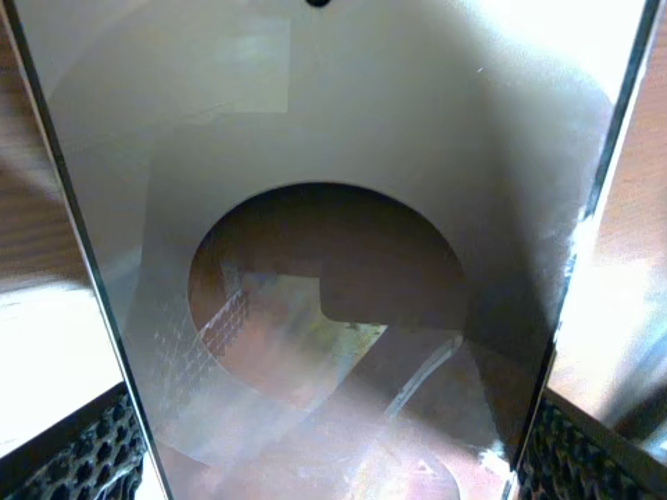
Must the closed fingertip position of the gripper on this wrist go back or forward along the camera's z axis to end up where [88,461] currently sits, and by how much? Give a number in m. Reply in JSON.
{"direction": "back", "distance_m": 0.020}

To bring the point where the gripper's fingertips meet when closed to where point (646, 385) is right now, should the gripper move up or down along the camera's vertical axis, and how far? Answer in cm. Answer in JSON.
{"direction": "down", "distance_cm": 10.5}

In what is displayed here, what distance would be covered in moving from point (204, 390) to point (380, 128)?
5.9 centimetres

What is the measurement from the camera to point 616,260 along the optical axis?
11.74 inches

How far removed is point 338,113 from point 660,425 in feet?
1.930

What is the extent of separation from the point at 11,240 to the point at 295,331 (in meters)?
0.070

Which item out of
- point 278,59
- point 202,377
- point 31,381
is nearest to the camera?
point 278,59

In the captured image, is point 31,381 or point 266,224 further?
point 31,381

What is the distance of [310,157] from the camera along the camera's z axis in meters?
0.066

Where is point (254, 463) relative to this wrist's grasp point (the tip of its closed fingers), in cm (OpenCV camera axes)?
(-1.6, 1.2, 0.0)

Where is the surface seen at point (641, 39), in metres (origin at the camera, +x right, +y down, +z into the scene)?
(0.039, -0.026, 0.056)

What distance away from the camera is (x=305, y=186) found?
0.225 ft

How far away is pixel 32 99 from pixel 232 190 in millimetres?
58

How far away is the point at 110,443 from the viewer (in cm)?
8.2

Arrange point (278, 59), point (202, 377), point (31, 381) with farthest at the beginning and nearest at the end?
point (31, 381), point (202, 377), point (278, 59)

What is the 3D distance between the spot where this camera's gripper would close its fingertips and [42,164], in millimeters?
82

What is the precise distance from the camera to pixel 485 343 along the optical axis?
7.9 cm

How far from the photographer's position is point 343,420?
89 mm

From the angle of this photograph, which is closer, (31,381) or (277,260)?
(277,260)

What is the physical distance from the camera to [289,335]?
81 mm

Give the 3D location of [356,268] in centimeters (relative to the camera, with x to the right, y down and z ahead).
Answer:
(0.4, 0.3, 7.4)

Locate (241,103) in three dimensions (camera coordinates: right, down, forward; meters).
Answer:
(-0.013, -0.021, 0.063)

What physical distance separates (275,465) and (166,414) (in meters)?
0.026

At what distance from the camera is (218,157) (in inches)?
2.64

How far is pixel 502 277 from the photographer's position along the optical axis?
7.3 cm

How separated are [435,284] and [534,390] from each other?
3.0 cm
